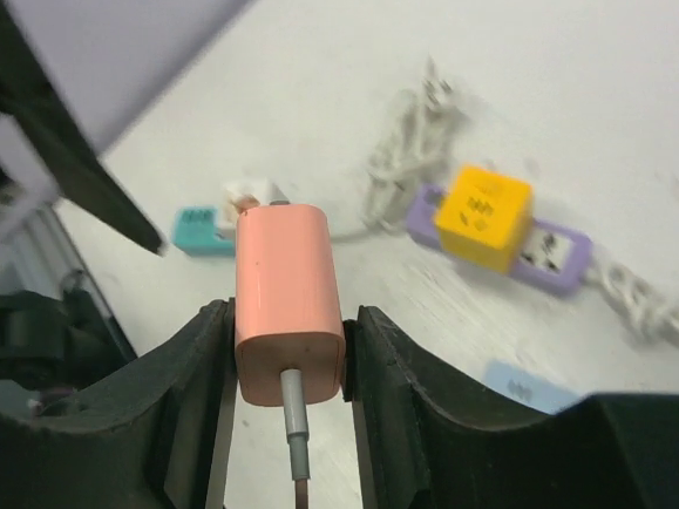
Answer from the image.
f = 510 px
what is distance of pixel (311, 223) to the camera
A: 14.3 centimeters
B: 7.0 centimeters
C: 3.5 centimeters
A
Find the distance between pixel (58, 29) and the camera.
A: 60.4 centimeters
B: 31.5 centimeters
A
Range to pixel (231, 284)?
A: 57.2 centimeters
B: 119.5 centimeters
A
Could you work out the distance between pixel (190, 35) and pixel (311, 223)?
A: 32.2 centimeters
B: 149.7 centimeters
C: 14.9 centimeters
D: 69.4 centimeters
D
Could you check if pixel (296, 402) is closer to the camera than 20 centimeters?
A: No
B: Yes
B
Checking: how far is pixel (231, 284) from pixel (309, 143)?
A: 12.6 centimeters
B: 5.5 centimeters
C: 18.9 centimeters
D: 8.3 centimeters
C
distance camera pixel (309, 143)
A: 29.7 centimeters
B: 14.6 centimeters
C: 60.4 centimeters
C
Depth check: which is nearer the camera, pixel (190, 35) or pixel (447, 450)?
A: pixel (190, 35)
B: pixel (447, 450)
B
